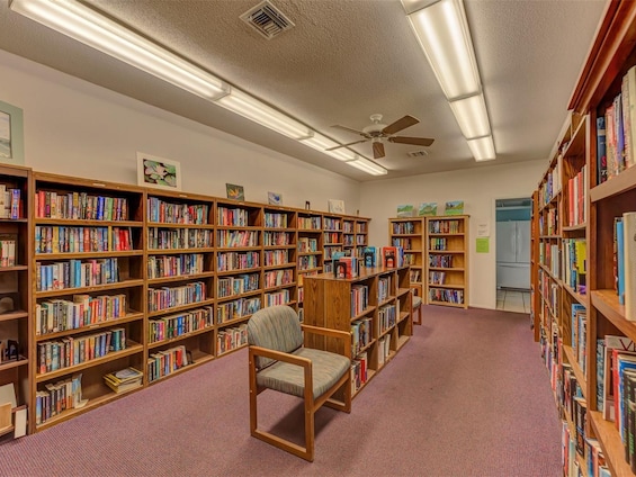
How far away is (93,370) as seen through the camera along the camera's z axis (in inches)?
109

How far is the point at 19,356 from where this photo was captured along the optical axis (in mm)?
2260

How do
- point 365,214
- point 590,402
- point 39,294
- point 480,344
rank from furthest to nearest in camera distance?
point 365,214
point 480,344
point 39,294
point 590,402

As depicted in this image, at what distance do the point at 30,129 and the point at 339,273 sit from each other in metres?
2.83

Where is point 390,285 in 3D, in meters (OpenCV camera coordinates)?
(0.86, 0.55, 3.38)

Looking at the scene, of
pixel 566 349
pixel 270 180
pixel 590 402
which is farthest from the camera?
pixel 270 180

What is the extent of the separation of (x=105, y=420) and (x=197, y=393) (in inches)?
26.4

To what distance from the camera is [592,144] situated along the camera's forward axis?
1.03 meters

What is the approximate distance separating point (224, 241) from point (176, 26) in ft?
7.45

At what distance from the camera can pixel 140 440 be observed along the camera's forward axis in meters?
2.14

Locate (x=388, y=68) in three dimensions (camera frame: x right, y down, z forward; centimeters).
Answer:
(60, -142, 240)

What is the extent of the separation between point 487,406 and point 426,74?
2.89 metres

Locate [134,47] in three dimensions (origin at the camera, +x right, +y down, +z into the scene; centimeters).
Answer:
(-128, -135, 213)

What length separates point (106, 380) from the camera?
279 cm

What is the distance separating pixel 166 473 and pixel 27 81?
3.12 meters

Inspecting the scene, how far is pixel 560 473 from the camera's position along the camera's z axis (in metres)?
1.69

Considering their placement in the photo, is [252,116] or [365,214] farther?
[365,214]

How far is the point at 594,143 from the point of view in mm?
1030

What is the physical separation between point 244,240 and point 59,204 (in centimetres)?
190

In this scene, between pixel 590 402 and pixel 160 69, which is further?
pixel 160 69

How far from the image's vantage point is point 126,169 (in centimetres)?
312

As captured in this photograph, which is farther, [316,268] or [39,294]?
[316,268]

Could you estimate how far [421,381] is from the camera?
2799 mm
